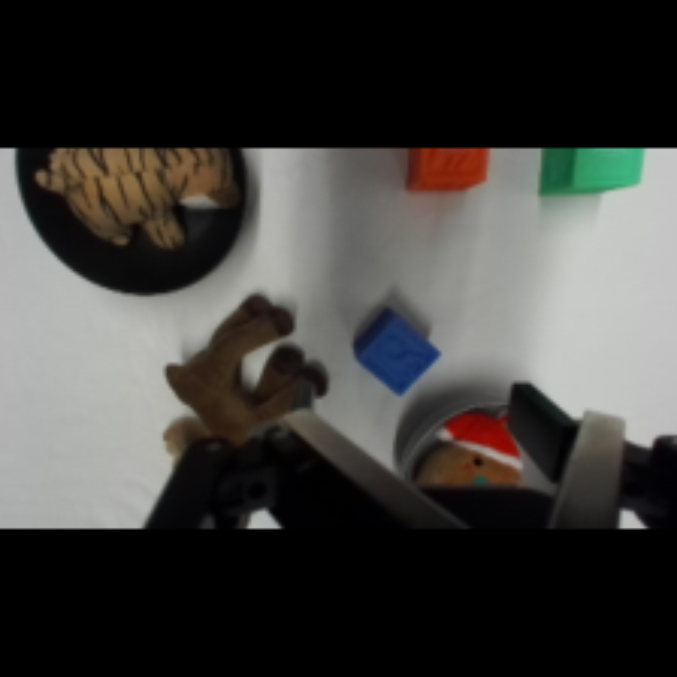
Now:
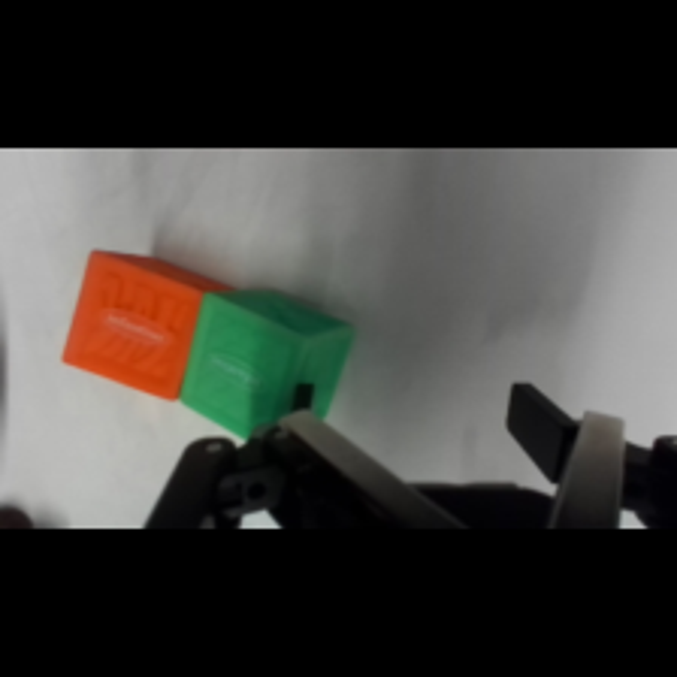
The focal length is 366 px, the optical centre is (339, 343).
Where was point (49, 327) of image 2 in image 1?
[290, 170]
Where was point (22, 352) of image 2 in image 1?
[271, 188]
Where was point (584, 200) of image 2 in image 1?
out of view
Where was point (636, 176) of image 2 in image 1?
out of view
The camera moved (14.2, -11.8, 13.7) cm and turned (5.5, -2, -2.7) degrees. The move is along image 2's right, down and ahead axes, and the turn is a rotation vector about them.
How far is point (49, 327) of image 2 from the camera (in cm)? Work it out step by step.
Same point in image 1: (290, 170)
Lens distortion: small
Without the rotation = (290, 170) rotated by (-5.5, 2, 2.7) degrees = (312, 210)
Parallax in x = 312 - 49 = 263 px
Pixels from centre = 312 - 339 = -27 px
Depth = (focal length · move right - pixels from centre · move ahead) / parallax = (366 · 14.2 - (-27) · 13.7) / 263 = (5197.2 - (-369.9)) / 263 = 5567.1 / 263 = 21.2 cm
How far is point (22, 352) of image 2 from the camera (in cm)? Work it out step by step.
Same point in image 1: (271, 188)
Lens distortion: small
Without the rotation = (271, 188) rotated by (-5.5, 2, 2.7) degrees = (293, 226)
Parallax in x = 293 - 22 = 271 px
Pixels from centre = 293 - 339 = -46 px
Depth = (focal length · move right - pixels from centre · move ahead) / parallax = (366 · 14.2 - (-46) · 13.7) / 271 = (5197.2 - (-630.2)) / 271 = 5827.4 / 271 = 21.5 cm
